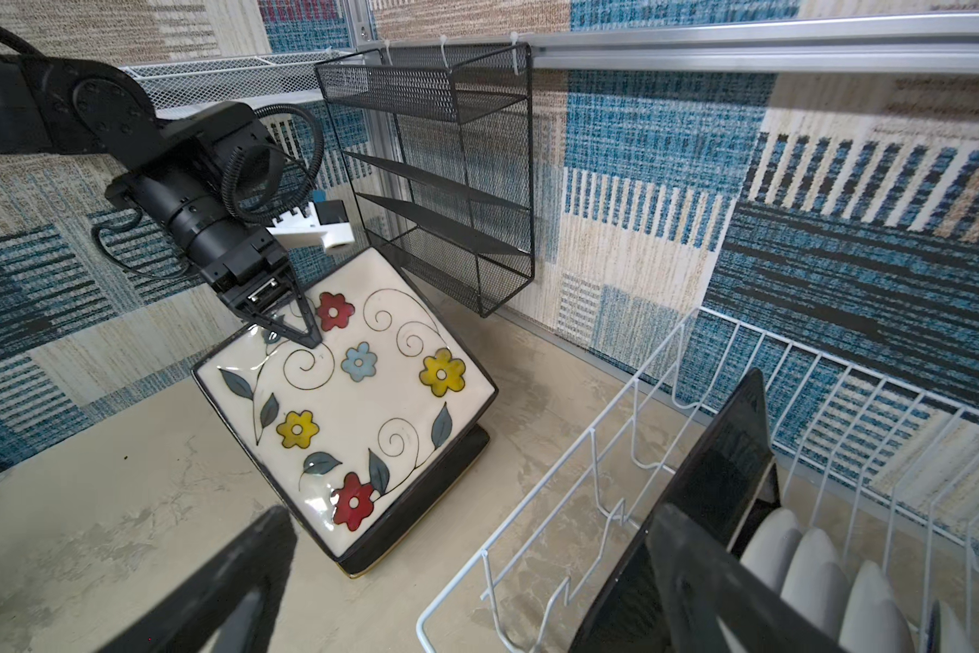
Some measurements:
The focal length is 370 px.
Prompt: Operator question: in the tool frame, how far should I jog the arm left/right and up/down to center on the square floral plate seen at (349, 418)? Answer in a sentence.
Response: It's 0.126 m to the left and 0.156 m down in the gripper's frame.

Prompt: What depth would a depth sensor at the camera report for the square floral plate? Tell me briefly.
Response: Depth: 0.368 m.

